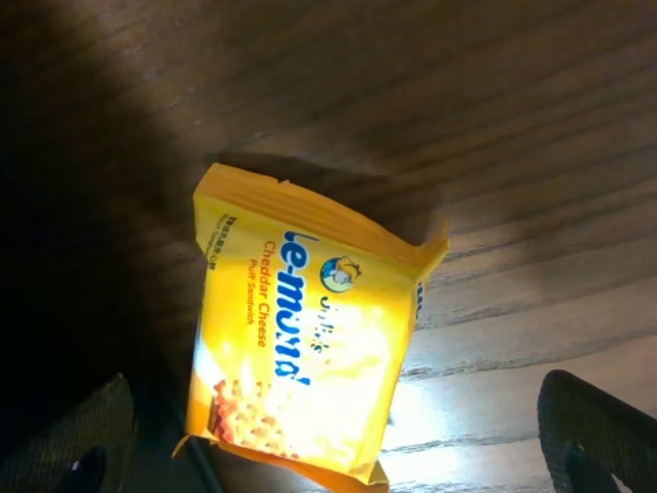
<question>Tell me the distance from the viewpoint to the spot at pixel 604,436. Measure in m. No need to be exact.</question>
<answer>The spot at pixel 604,436 is at a depth of 0.07 m.</answer>
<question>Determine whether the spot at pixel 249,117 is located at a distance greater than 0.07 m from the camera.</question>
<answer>Yes</answer>
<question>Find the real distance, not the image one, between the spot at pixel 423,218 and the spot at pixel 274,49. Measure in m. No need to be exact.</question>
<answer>In the real scene, the spot at pixel 423,218 and the spot at pixel 274,49 are separated by 0.06 m, point to point.</answer>
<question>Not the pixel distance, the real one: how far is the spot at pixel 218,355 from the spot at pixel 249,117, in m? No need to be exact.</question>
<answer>The spot at pixel 249,117 lies at a distance from the spot at pixel 218,355 of about 0.06 m.</answer>
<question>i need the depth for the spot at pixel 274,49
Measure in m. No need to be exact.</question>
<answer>The depth of the spot at pixel 274,49 is 0.11 m.</answer>
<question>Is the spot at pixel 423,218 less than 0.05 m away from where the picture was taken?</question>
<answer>No</answer>
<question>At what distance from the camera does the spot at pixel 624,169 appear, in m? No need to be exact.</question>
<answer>Measured from the camera, the spot at pixel 624,169 is 0.11 m away.</answer>
